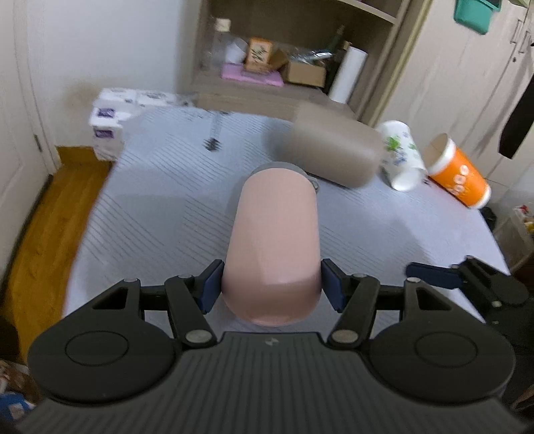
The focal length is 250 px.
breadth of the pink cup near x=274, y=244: 5.3 cm
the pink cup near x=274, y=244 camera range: 13.0 cm
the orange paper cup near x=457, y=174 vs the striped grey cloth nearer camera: the striped grey cloth
